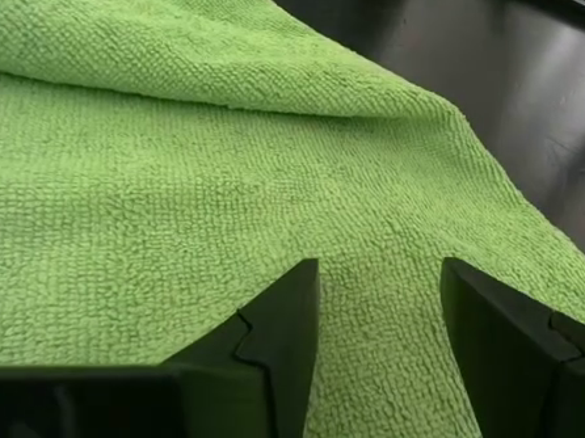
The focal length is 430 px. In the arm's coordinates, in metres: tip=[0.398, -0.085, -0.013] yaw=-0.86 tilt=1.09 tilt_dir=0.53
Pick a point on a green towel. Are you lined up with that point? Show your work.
Green towel: at (172, 148)
Spot straight below the gripper: (355, 314)
Error right in the picture ≈ -0.065 m
Error up in the picture ≈ 0.056 m
Picture right, in the arm's axes = (cos(yaw), sin(yaw)) = (cos(-0.86), sin(-0.86)) = (0.652, -0.758)
Picture up, in the arm's axes = (-sin(yaw), cos(yaw)) = (0.758, 0.652)
Move = error right * picture right + error up * picture up = -0.065 * (0.652, -0.758) + 0.056 * (0.758, 0.652) = (0.000, 0.086) m
Target = tip + move = (0.398, -0.085) + (0.000, 0.086) = (0.398, 0.001) m
Distance to move = sqrt(0.000^2 + 0.086^2) = 0.086 m
Lined up (within 0.02 m)? 0.086 >= 0.02, so no
